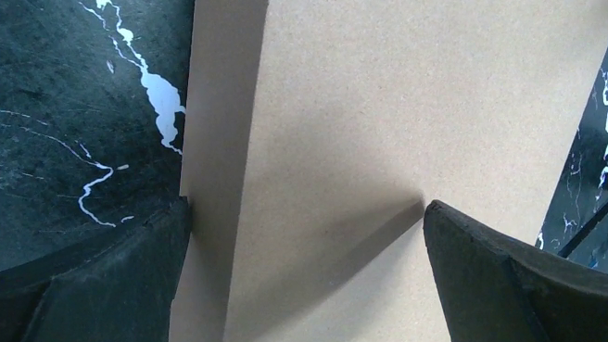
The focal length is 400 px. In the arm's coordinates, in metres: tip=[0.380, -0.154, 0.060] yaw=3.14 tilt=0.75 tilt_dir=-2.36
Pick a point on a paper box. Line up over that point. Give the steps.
Paper box: at (397, 51)
Going straight down, the gripper lands at: (306, 205)
Error right in the image ≈ 0.017 m
Error up in the image ≈ 0.057 m
Image right, in the arm's axes = (cos(yaw), sin(yaw)) = (cos(3.14), sin(3.14)) = (-1.000, 0.002)
Image up, in the arm's axes = (-sin(yaw), cos(yaw)) = (-0.002, -1.000)
Move = error right × image right + error up × image up = 0.017 × (-1.000, 0.002) + 0.057 × (-0.002, -1.000) = (-0.017, -0.057) m
New position = tip + move = (0.380, -0.154) + (-0.017, -0.057) = (0.363, -0.211) m
Length of the move = √((-0.017)² + (-0.057)²) = 0.059 m
Lined up before the move (within 0.02 m)? 0.059 ≥ 0.02, so no
